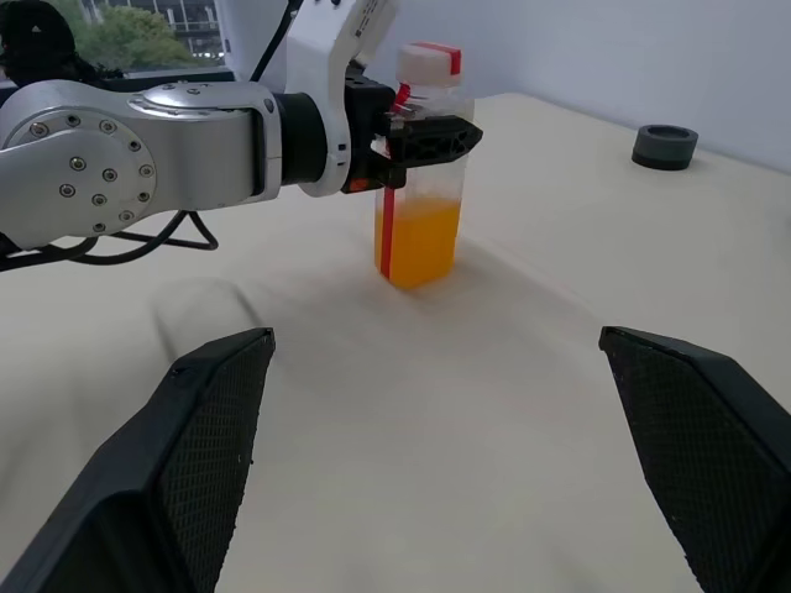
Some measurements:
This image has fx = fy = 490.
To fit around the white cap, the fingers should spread 0.9 inches.
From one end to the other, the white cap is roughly 1.4 inches.
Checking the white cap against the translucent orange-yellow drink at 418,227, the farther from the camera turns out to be the translucent orange-yellow drink.
